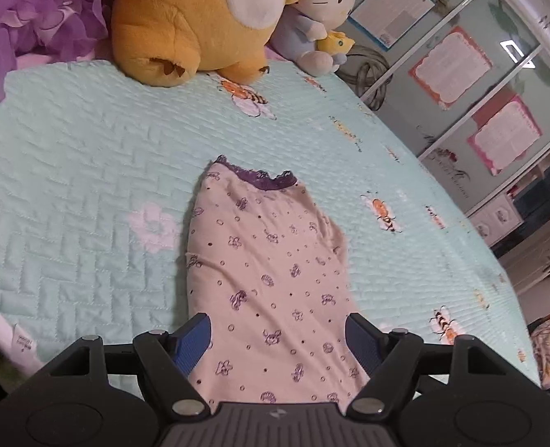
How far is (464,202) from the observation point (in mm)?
2308

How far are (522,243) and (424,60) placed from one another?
259.5cm

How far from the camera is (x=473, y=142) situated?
6.784 ft

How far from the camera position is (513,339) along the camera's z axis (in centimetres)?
91.9

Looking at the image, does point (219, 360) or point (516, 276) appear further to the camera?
point (516, 276)

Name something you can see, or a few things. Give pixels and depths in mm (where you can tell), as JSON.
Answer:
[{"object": "mint quilted bedspread", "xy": [78, 179], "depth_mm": 242}, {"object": "small pale pink garment", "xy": [266, 269], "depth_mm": 304}, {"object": "white cat plush", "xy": [320, 11], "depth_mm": 941}, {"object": "small white packet", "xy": [16, 343]}, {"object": "big yellow plush", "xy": [201, 19], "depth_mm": 379}, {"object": "purple ruffled doll dress", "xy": [16, 19]}]

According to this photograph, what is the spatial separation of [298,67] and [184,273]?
109.9cm

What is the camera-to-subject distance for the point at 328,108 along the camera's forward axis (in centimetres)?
93.2

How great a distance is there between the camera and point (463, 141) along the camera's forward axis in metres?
2.102

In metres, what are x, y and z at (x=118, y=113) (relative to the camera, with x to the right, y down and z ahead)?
(-0.192, -0.138, 0.323)

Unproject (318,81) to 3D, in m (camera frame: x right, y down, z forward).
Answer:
(0.175, -0.578, 1.139)

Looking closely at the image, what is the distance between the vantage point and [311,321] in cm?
30.1

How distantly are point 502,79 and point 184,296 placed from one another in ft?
8.856

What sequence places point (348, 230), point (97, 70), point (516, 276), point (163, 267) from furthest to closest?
point (516, 276) → point (348, 230) → point (97, 70) → point (163, 267)

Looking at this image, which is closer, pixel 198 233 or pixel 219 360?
pixel 219 360

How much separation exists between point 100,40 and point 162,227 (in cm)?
32.2

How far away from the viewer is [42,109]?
0.764 ft

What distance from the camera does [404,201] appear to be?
848mm
